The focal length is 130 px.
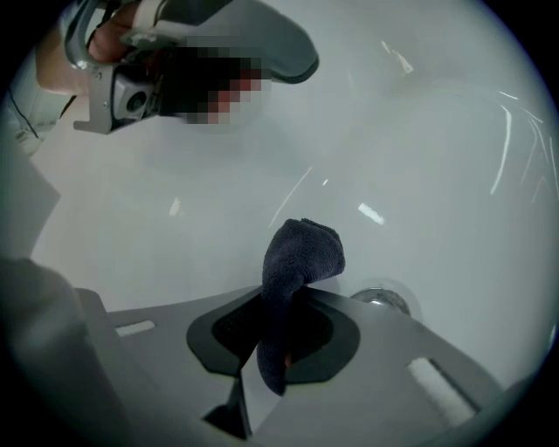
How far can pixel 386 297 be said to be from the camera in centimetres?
9.3

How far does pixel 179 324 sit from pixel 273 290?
0.056 meters

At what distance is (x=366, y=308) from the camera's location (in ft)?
0.187

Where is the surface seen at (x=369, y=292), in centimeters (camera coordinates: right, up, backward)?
(8.8, -7.1, -10.6)

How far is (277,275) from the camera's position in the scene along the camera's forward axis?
3.16 inches

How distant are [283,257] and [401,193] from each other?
0.166 m

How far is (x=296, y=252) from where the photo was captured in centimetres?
8.5

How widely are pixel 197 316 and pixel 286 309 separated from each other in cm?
5.5

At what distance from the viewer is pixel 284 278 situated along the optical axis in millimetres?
79

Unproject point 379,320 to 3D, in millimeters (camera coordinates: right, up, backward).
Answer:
(47, -47, -44)

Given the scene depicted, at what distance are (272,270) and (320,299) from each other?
35mm

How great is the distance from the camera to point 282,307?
0.079 meters

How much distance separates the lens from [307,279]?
84mm

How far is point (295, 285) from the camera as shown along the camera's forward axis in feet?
0.258
